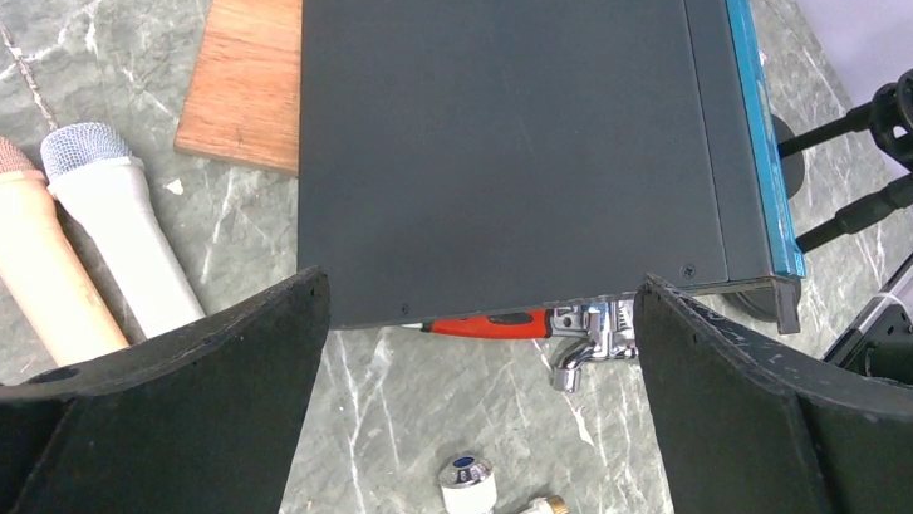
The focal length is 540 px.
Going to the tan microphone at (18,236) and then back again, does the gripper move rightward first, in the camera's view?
no

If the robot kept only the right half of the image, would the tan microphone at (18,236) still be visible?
no

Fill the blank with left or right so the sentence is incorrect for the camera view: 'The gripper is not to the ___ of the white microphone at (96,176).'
right

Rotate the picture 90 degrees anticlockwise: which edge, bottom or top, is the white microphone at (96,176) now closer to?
bottom

